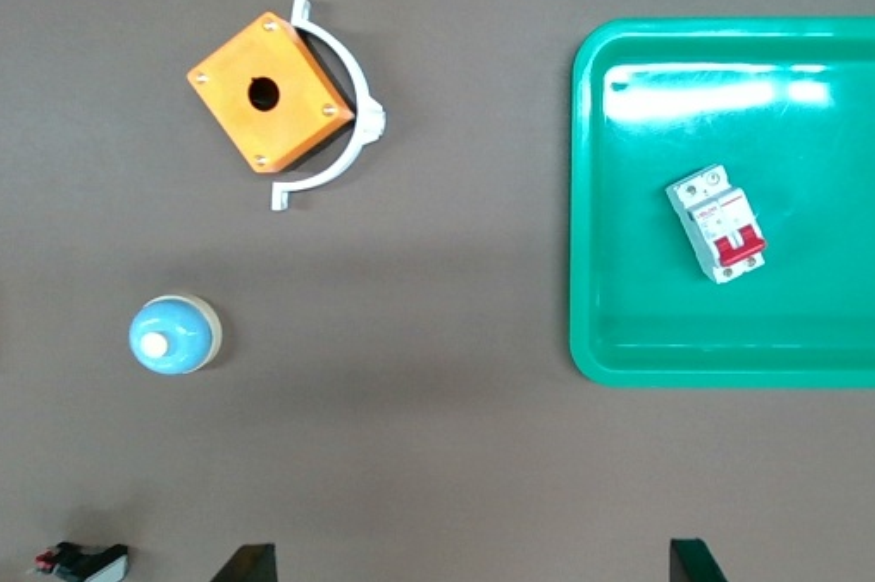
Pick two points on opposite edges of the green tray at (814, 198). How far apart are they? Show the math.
True size ≈ 26.3 cm
Endpoints: (813, 386), (815, 19)
Apparent size = √((815 − 813)² + (386 − 19)²) = 367 px
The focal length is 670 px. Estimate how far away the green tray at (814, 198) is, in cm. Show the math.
Depth = focal length × true size / apparent size = 670 × 26.3 / 367 = 48.0 cm
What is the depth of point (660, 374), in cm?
50.3
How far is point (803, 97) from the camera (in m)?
0.484
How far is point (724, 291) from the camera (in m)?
0.517
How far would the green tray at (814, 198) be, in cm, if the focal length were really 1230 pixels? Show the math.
Depth = focal length × true size / apparent size = 1230 × 26.3 / 367 = 88.1 cm
